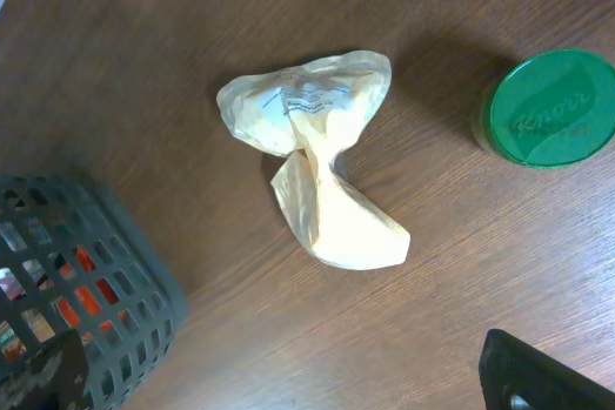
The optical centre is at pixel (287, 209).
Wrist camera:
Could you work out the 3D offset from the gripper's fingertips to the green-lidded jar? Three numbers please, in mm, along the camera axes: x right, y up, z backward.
(149, 87, -121)
